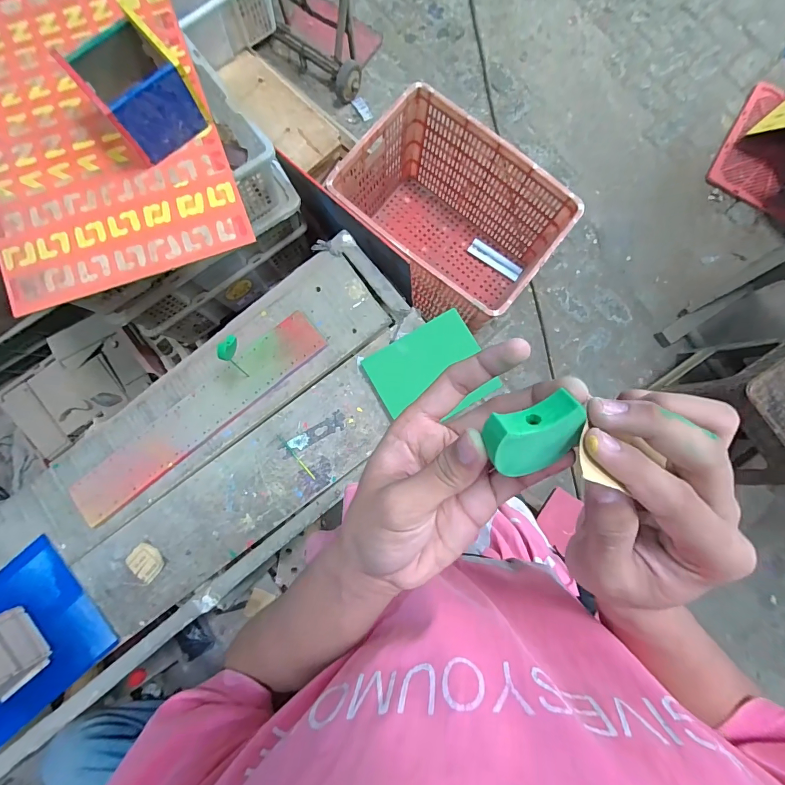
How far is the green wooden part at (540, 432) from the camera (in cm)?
16.3
